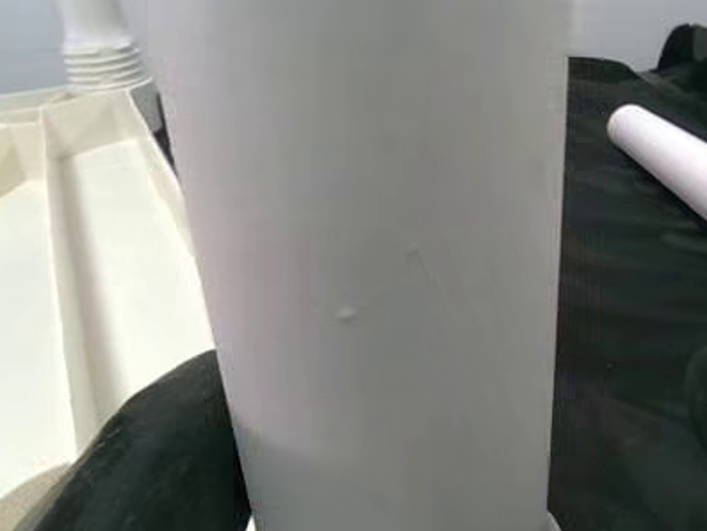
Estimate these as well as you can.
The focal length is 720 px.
Input: the depth at point [668, 211]? Report lengths in centimetres.
Output: Around 34.9 centimetres.
Input: Depth of point [515, 330] from the viewer? Report lengths in centimetres.
Output: About 6.6 centimetres.
Input: Estimate, in the real 3D scene, the distance from point [668, 211] to point [227, 501]. Report lengths in centimetres.
Output: I'd say 32.8 centimetres.
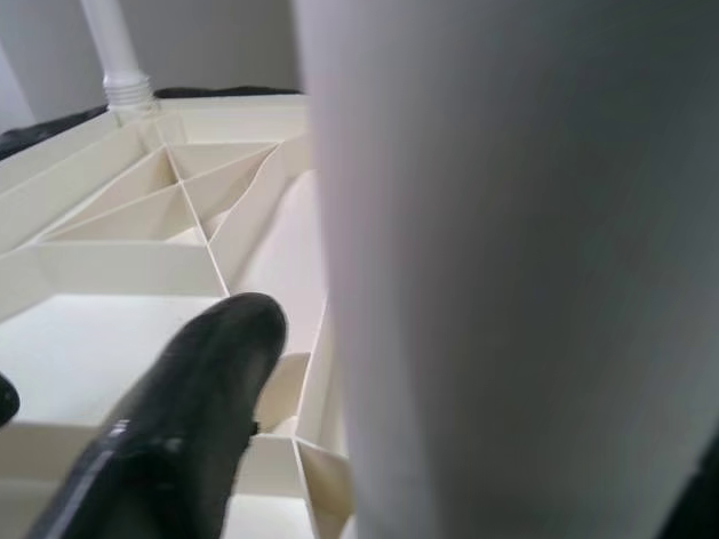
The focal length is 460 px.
Input: the depth at point [264, 307]? Report lengths in centimetres.
Output: Around 9.2 centimetres.
Input: Depth of point [574, 63] from the viewer? Report lengths in centimetres.
Output: About 3.7 centimetres.
Input: Estimate, in the real 3D scene, the distance from point [626, 158] to point [264, 307]. Report lengths in centimetres.
Output: I'd say 6.9 centimetres.
